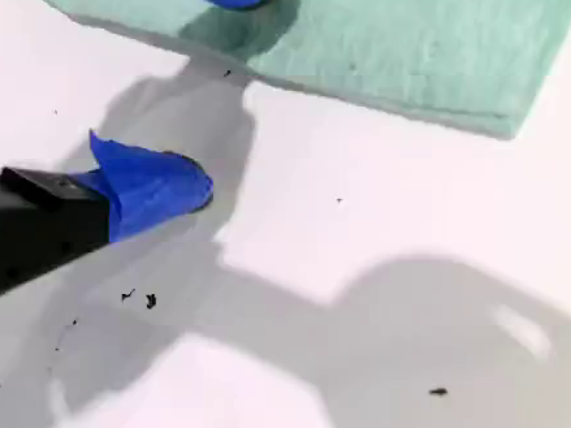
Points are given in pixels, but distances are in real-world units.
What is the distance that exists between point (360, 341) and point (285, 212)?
0.130 feet

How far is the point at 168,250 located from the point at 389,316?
6.3 centimetres

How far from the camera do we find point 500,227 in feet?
0.423

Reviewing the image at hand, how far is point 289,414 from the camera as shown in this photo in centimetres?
14.0

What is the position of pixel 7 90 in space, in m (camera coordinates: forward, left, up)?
(0.185, 0.093, 0.046)

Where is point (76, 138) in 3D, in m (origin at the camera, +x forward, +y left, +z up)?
(0.172, 0.065, 0.026)

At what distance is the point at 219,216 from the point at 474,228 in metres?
0.065

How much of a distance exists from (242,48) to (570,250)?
100 millimetres

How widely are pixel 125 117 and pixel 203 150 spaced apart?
0.097 ft

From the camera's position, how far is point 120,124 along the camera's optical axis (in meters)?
0.167

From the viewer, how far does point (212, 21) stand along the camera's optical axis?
0.159 m

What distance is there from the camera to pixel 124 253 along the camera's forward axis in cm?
16.1

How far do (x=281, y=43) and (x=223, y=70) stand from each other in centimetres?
1.9

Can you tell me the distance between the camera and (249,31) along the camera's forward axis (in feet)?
0.508

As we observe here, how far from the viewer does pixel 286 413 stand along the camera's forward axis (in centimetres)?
14.0

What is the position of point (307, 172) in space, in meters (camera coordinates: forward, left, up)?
(0.145, -0.006, 0.012)

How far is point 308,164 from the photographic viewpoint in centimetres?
14.6

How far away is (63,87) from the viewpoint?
177 millimetres
